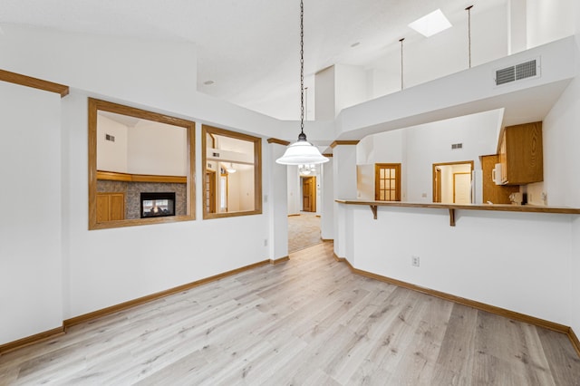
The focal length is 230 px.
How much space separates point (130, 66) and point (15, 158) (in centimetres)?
137

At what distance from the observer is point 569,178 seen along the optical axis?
6.93 feet

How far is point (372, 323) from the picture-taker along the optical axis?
2.31 metres

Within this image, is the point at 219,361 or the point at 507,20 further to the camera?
the point at 507,20

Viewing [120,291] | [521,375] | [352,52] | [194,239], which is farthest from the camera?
[352,52]

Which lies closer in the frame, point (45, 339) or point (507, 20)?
point (45, 339)

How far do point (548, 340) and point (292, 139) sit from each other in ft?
12.9

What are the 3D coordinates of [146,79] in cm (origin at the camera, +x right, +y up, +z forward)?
(-165, 131, 266)

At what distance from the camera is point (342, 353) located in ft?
6.17

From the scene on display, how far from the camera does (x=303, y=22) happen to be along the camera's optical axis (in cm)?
291

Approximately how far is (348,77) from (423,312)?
14.4 ft

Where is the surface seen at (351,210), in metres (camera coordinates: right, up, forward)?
(1.05, -0.30, 3.97)

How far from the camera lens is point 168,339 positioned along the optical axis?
82.4 inches

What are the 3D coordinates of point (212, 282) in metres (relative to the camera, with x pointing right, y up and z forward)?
(-1.15, -1.32, 3.43)

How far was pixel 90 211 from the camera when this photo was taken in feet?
7.97

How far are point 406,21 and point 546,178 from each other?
2.83m

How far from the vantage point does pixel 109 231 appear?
8.36 ft

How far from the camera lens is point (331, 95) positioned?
4758mm

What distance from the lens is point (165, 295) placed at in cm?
297

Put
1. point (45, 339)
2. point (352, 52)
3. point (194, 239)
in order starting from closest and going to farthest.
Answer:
1. point (45, 339)
2. point (194, 239)
3. point (352, 52)

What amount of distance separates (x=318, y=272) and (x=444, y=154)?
514cm

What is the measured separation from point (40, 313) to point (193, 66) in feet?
10.0
